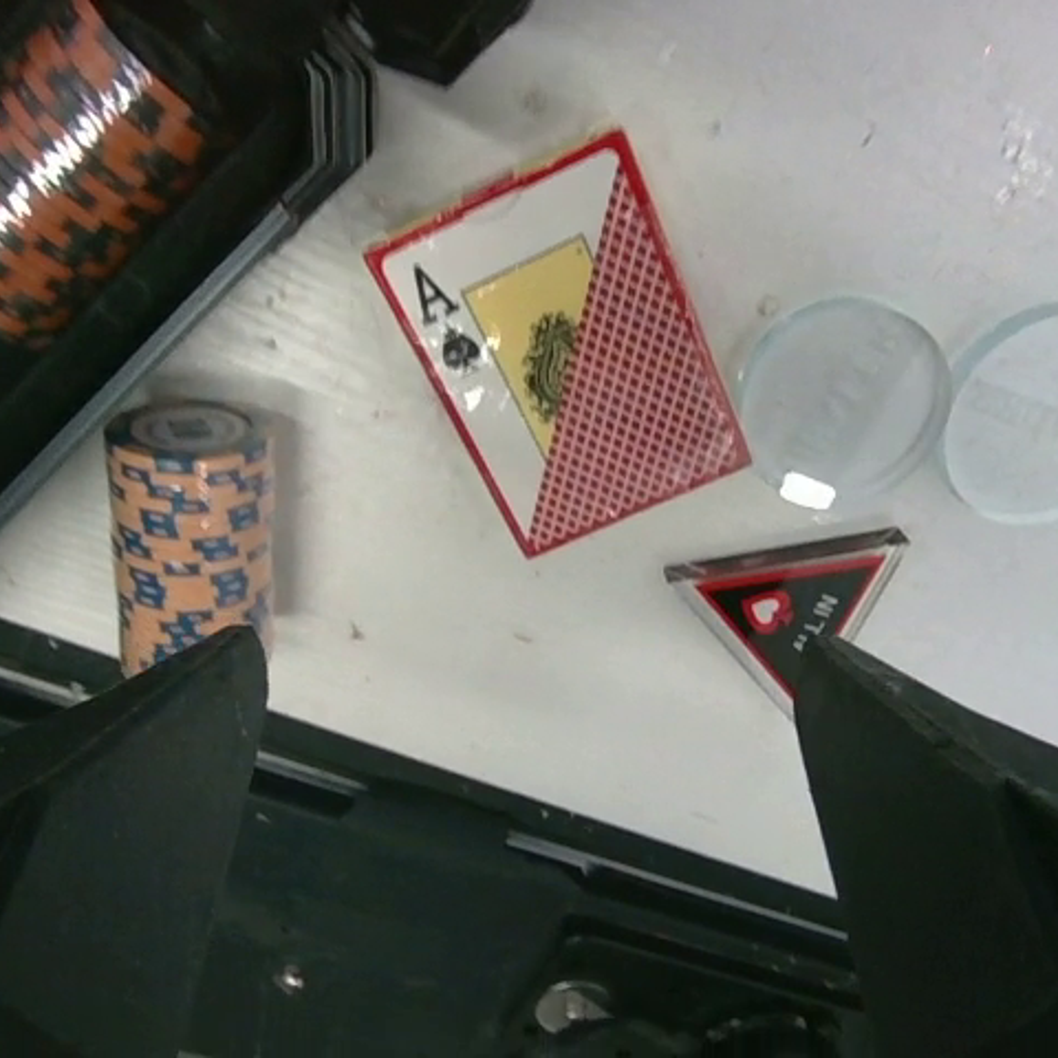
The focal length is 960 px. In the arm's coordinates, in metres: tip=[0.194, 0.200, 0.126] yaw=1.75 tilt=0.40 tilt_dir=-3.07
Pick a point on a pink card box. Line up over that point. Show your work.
Pink card box: at (563, 342)
Spot straight below the gripper: (512, 416)
Offset right in the image ≈ 0.013 m
Offset up in the image ≈ 0.019 m
Image right, in the arm's axes = (cos(yaw), sin(yaw)) = (cos(1.75), sin(1.75)) = (-0.178, 0.984)
Image up, in the arm's axes = (-sin(yaw), cos(yaw)) = (-0.984, -0.178)
Move = offset right × image right + offset up × image up = 0.013 × (-0.178, 0.984) + 0.019 × (-0.984, -0.178) = (-0.021, 0.009) m
New position = tip + move = (0.194, 0.200) + (-0.021, 0.009) = (0.173, 0.209) m
Distance to move = √((-0.021)² + 0.009²) = 0.023 m
Lined up to begin with (within 0.02 m)? 0.023 ≥ 0.02, so no
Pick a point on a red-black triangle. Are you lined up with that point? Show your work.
Red-black triangle: at (787, 607)
Spot straight below the gripper: (512, 416)
Offset right in the image ≈ 0.082 m
Offset up in the image ≈ -0.066 m
Image right, in the arm's axes = (cos(yaw), sin(yaw)) = (cos(1.75), sin(1.75)) = (-0.178, 0.984)
Image up, in the arm's axes = (-sin(yaw), cos(yaw)) = (-0.984, -0.178)
Move = offset right × image right + offset up × image up = 0.082 × (-0.178, 0.984) + (-0.066) × (-0.984, -0.178) = (0.050, 0.092) m
New position = tip + move = (0.194, 0.200) + (0.050, 0.092) = (0.244, 0.292) m
Distance to move = √(0.050² + 0.092²) = 0.105 m
Lined up (within 0.02 m)? 0.105 ≥ 0.02, so no
